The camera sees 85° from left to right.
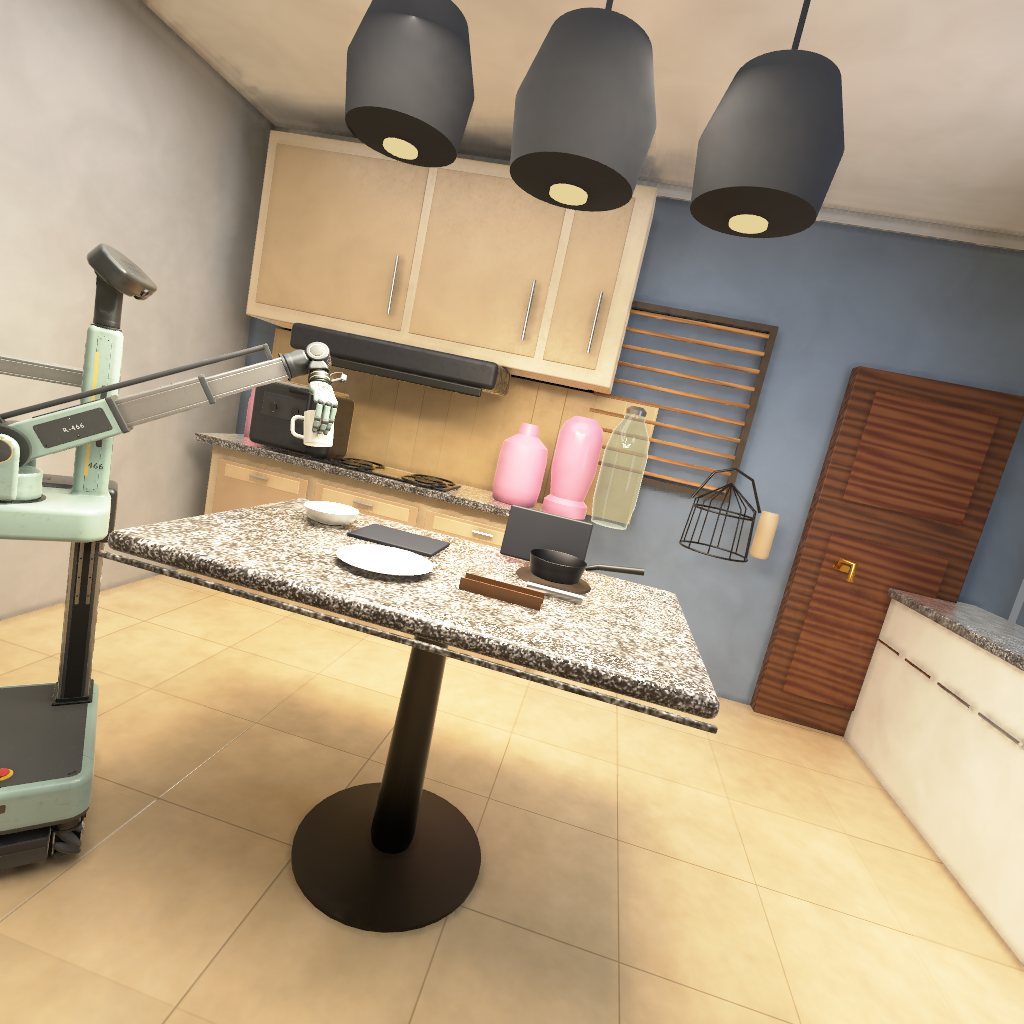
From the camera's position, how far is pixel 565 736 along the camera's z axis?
269.8 centimetres

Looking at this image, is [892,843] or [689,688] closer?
[689,688]

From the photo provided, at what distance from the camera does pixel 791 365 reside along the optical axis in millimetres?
3250

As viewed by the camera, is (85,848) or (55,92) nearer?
(85,848)

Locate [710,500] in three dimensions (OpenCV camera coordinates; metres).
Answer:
(1.214, -0.070, 3.420)

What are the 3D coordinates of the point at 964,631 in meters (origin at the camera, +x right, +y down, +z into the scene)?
(2.030, 0.536, 2.508)

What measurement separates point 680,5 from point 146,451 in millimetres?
3301

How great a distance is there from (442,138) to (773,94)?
841 millimetres

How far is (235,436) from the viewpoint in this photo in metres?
3.550

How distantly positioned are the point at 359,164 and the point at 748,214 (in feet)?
8.384

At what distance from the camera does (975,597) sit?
322.3cm

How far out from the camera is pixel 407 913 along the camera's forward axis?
1.571 m

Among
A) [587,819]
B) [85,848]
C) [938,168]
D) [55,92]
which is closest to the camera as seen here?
[85,848]

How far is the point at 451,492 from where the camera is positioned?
318.0 centimetres

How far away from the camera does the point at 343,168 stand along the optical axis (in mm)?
3180

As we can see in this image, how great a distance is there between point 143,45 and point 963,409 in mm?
4521

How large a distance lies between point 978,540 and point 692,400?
1.738 m

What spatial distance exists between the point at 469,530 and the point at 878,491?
2.318 meters

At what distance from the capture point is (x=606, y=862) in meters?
1.947

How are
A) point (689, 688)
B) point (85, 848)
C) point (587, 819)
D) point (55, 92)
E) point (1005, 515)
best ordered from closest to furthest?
1. point (689, 688)
2. point (85, 848)
3. point (587, 819)
4. point (55, 92)
5. point (1005, 515)

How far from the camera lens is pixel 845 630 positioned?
3271 mm

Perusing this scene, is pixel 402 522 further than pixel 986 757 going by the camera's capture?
Yes

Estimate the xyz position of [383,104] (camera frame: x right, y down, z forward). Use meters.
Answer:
(-0.334, -1.059, 1.453)
